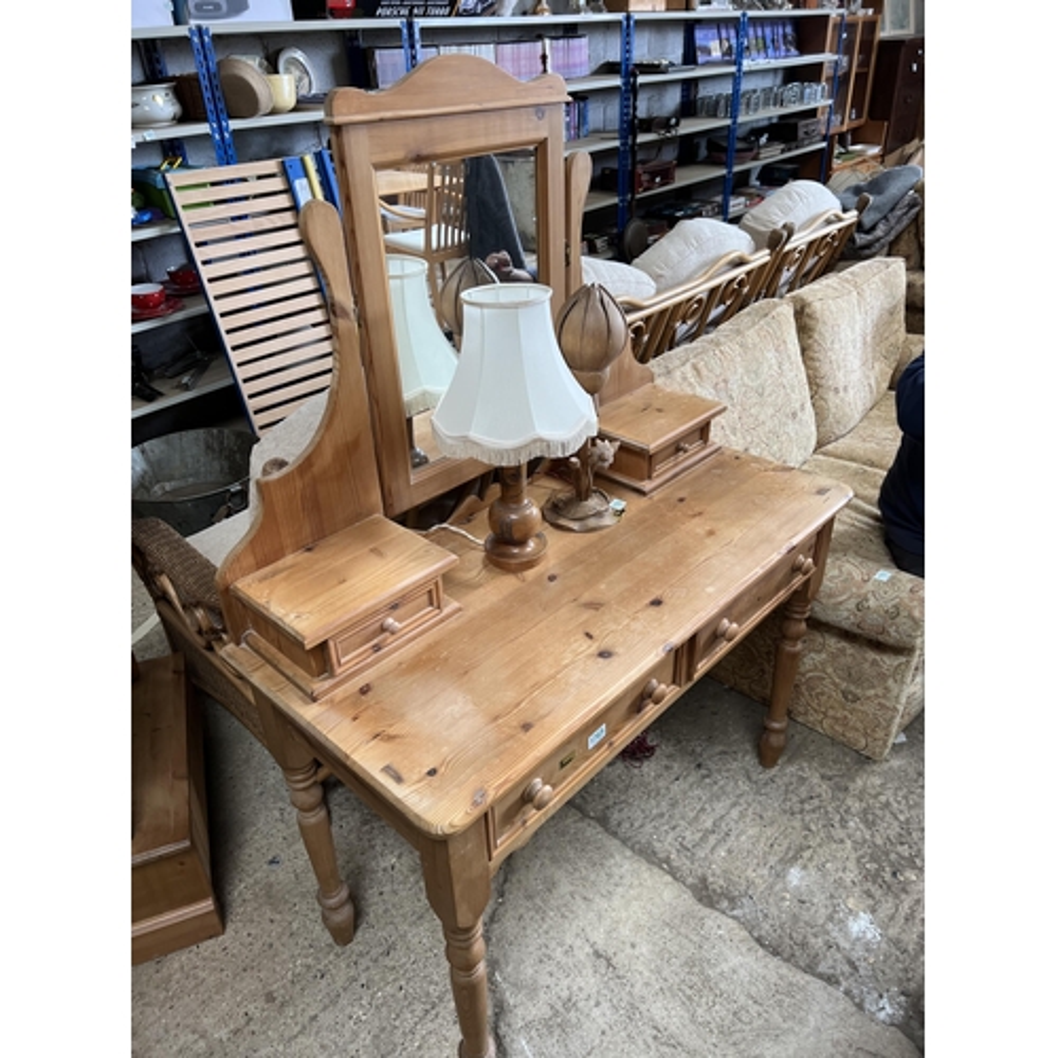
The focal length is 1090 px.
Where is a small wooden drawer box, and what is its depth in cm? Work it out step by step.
Position in the image: (345, 602)
Endpoints: (246, 644), (455, 557)
Size in pixels = sqrt((455 - 246)^2 + (644 - 557)^2) = 226 px
Actual size: about 30.6 cm
Distance from the camera = focal length * actual size / size in pixels = 1090 * 30.6 / 226 = 147.6 cm
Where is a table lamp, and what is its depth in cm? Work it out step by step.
Position in the image: (513, 409)
Endpoints: (508, 284), (517, 572)
Size in pixels = sqrt((517 - 508)^2 + (572 - 284)^2) = 288 px
Actual size: about 39.9 cm
Distance from the camera = focal length * actual size / size in pixels = 1090 * 39.9 / 288 = 151.0 cm
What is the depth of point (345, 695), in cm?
144.0
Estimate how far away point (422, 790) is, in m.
1.306
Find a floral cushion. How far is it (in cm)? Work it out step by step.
Position in the image: (849, 341)
Endpoints: (828, 443), (866, 261)
Size in pixels = sqrt((866 - 828)^2 + (443 - 261)^2) = 186 px
Actual size: about 49.6 cm
Distance from the camera = focal length * actual size / size in pixels = 1090 * 49.6 / 186 = 290.7 cm
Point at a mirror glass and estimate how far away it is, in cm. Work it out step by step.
Position in the image: (443, 257)
Endpoints: (413, 472), (481, 155)
Size in pixels = sqrt((481 - 413)^2 + (472 - 155)^2) = 324 px
Actual size: about 47.9 cm
Distance from the camera = focal length * actual size / size in pixels = 1090 * 47.9 / 324 = 161.1 cm
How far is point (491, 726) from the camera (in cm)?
138.4
